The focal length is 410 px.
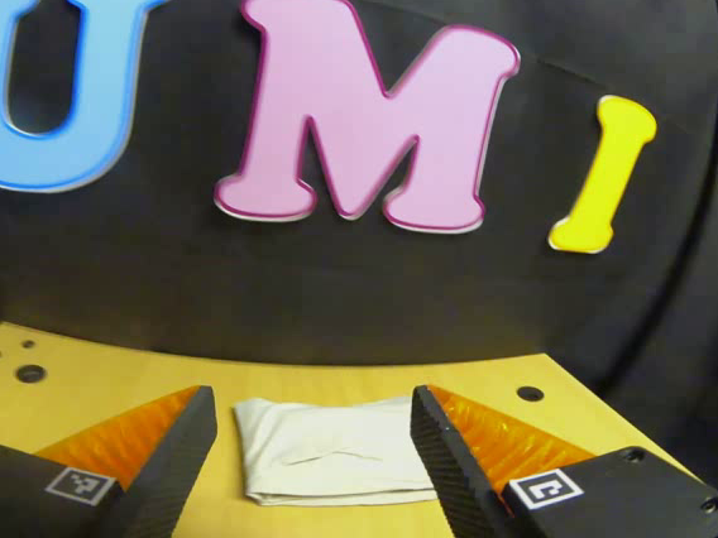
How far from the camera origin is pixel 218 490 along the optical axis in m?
0.393

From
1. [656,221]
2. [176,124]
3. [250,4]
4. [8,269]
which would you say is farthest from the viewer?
[656,221]

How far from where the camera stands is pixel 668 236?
0.659 m

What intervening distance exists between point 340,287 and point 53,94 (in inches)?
18.76

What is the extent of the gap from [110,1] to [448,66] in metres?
0.412

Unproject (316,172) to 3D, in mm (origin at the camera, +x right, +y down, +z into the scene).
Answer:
(-49, -128, 458)

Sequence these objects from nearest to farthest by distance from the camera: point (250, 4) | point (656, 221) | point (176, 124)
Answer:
point (250, 4), point (176, 124), point (656, 221)

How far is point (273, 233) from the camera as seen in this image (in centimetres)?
49.5

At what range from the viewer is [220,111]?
396mm

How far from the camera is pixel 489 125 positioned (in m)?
0.468

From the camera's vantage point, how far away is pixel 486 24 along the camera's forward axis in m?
0.401

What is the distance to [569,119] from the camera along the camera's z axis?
1.602ft

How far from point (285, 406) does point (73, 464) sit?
0.521 meters

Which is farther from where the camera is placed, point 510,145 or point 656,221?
point 656,221

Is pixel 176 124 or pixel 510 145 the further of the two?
pixel 510 145

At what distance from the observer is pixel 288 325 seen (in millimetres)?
601

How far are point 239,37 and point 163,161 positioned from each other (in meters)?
0.184

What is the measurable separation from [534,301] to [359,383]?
0.339 m

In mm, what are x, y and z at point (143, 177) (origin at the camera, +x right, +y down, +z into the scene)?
(-254, -117, 417)

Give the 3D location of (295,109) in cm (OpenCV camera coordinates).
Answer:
(-6.9, -19.9, 40.9)

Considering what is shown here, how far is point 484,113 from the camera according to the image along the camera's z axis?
0.457 metres

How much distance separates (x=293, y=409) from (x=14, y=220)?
50.7 centimetres

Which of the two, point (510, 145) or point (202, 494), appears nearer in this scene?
point (202, 494)
